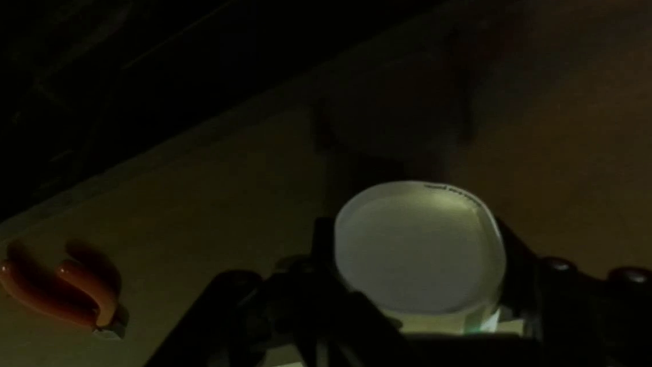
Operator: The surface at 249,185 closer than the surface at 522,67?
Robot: No
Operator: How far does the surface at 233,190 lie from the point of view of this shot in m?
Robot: 0.176 m
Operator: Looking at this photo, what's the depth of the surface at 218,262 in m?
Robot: 0.227 m
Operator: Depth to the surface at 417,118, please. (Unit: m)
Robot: 0.146 m
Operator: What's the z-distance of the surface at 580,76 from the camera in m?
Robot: 0.133 m
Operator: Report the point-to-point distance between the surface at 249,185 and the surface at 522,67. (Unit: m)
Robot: 0.109 m
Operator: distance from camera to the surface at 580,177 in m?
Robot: 0.177 m
